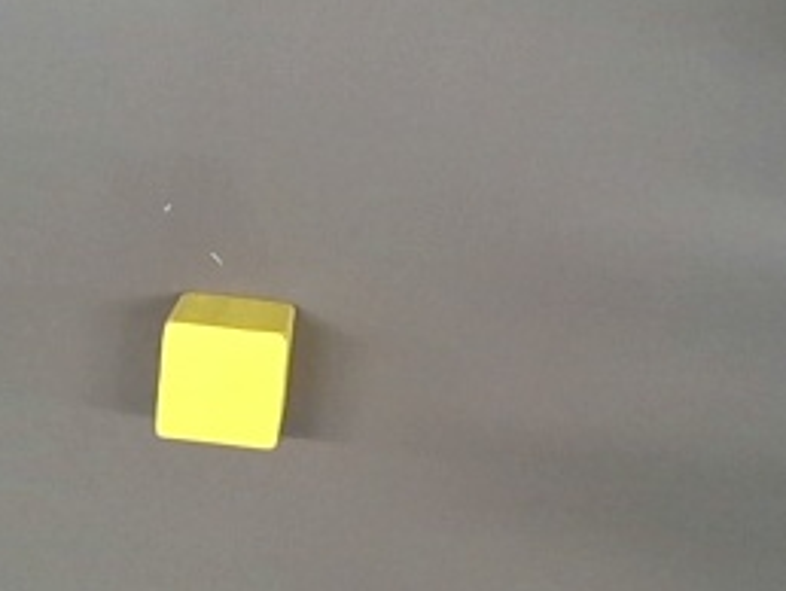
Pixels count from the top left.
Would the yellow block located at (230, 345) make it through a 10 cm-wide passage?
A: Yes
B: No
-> A
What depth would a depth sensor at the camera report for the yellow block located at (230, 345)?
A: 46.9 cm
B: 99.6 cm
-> A
